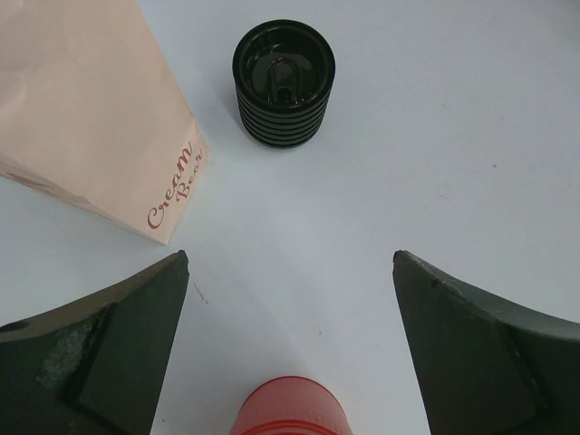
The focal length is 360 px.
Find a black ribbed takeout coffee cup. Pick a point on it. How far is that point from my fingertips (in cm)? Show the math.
Where the fingertips would meet: at (288, 262), depth ≈ 14.9 cm
Black ribbed takeout coffee cup: at (285, 67), depth ≈ 32.6 cm
Ahead = object depth - fingertip depth = 32.6 - 14.9 = 17.7 cm
Right of the fingertips ≈ -0.6 cm
Down from the fingertips ≈ -15.9 cm
Distance = √(ahead² + right² + down²) = √(17.7² + (-0.6)² + (-15.9)²) = 23.8 cm
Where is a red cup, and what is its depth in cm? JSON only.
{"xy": [293, 405], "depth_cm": 23.1}
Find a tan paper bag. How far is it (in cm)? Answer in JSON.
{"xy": [100, 133], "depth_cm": 20.9}
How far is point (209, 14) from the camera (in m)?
0.425
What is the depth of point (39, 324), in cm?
7.6
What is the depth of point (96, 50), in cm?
18.3
